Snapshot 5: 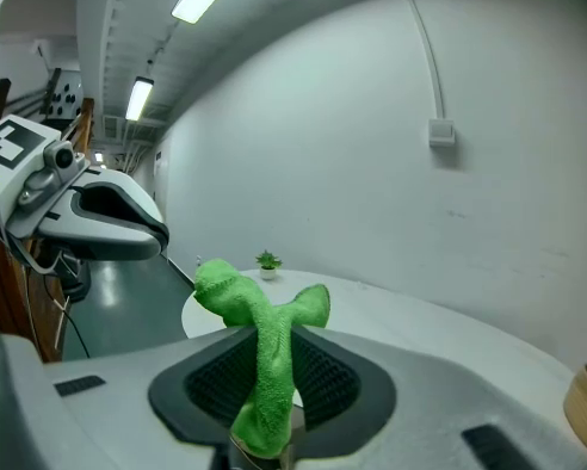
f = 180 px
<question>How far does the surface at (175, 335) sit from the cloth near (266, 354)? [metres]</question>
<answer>1.49</answer>
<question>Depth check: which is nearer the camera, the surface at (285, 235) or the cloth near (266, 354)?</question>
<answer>cloth near (266, 354)</answer>
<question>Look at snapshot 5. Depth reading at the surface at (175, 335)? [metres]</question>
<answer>1.08</answer>
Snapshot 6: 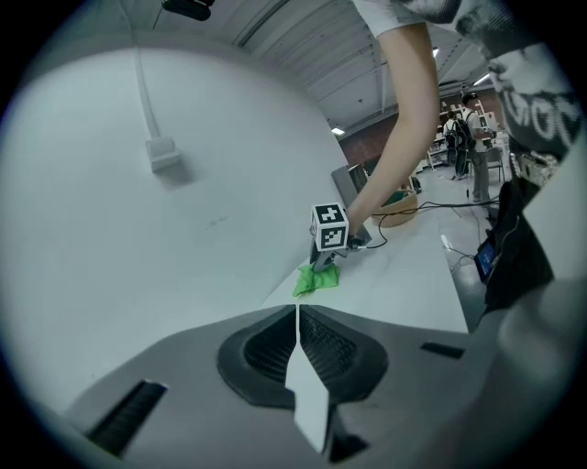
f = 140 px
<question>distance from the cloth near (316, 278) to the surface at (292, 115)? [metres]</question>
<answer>1.20</answer>
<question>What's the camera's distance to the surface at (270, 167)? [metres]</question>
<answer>0.61</answer>
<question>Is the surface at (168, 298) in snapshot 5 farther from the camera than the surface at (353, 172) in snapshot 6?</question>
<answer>Yep.</answer>
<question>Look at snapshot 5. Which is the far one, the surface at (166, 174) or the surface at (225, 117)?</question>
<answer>surface at (166, 174)</answer>
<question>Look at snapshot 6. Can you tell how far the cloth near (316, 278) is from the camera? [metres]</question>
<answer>0.41</answer>
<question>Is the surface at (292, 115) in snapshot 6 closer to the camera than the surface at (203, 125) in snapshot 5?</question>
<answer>Yep.</answer>
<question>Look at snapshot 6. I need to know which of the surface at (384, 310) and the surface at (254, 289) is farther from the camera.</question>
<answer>surface at (254, 289)</answer>
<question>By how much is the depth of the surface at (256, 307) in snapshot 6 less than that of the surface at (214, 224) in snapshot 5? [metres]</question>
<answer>0.95</answer>
